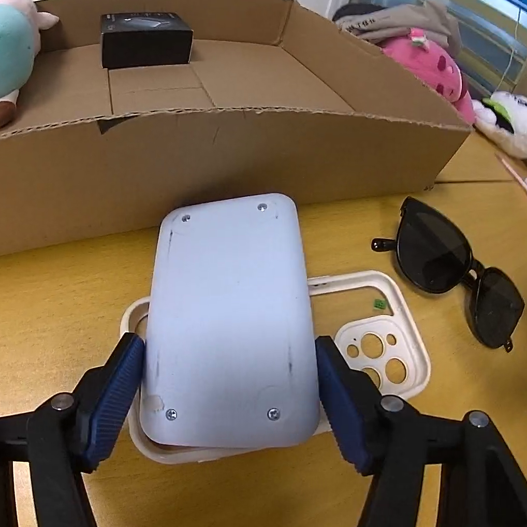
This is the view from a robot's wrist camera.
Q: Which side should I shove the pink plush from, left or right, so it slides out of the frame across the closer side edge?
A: Left.
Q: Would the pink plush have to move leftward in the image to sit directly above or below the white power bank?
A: Yes.
